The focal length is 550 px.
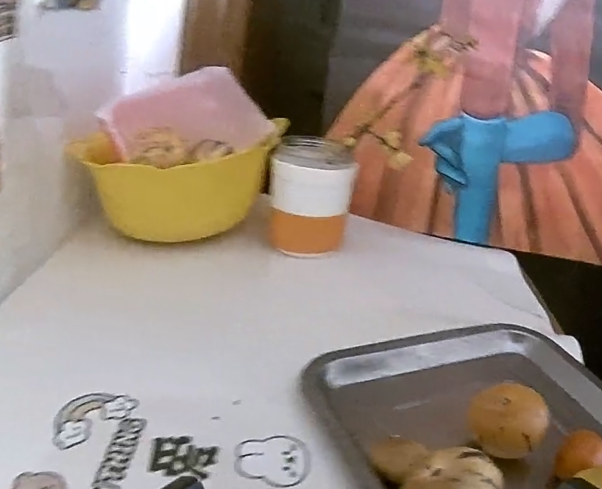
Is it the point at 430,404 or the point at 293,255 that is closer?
the point at 430,404

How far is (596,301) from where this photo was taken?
3.038ft

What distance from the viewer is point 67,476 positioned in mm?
253

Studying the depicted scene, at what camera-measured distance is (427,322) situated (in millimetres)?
449

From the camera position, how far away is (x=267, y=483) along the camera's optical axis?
26.7 cm

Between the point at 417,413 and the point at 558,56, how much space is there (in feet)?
2.289

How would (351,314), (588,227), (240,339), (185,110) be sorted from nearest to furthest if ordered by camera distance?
(240,339), (351,314), (185,110), (588,227)

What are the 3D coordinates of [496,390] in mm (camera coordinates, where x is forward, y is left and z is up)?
(297, -114, -84)

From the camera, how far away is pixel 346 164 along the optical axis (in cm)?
52.2

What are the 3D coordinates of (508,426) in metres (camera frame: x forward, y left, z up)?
(0.275, -0.115, -0.099)

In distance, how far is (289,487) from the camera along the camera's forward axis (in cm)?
26.5

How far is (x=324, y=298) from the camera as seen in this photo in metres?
0.468

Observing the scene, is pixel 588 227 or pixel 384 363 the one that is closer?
pixel 384 363

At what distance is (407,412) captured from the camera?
0.330 m

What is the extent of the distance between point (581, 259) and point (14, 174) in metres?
0.893

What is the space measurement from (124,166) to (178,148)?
0.167 feet

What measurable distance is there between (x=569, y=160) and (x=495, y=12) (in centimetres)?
27.9

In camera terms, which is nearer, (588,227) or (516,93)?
(516,93)

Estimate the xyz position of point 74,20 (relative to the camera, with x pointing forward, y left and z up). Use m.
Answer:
(0.480, 0.228, 0.230)

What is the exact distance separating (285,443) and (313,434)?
18 millimetres

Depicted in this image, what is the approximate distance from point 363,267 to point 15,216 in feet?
1.096

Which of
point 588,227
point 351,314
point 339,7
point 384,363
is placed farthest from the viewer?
point 588,227

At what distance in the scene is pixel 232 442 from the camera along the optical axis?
0.294 meters
